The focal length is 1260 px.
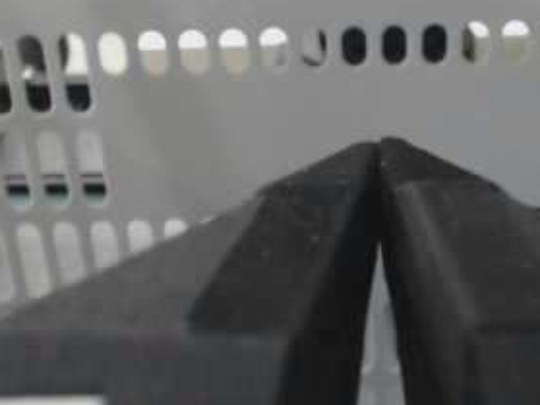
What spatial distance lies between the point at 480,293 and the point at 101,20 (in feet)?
1.212

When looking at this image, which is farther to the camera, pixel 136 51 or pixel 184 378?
pixel 136 51

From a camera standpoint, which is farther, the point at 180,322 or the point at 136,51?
the point at 136,51

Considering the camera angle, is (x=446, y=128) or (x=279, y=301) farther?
(x=446, y=128)

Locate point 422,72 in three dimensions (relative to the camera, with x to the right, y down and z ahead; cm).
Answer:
(5.6, -4.7, 45.6)

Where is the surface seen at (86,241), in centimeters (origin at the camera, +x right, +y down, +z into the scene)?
(-7.3, 1.5, 50.7)

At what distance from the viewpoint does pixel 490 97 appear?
1.509 ft

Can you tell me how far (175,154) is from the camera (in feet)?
1.578

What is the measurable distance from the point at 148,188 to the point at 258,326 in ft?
1.309

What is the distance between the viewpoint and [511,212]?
4.66 inches

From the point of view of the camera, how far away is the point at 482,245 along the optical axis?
0.109m

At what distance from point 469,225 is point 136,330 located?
39 mm

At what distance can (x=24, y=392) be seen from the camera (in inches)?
3.30

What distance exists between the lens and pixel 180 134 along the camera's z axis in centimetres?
47.6

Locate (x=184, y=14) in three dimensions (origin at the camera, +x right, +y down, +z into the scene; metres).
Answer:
(-0.030, -0.067, 0.448)

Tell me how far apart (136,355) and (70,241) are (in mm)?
466

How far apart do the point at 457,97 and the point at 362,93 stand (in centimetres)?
3.5

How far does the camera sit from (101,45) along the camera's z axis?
0.457m

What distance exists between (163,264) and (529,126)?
37.6 cm

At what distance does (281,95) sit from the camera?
465mm

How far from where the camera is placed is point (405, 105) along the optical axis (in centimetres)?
46.3
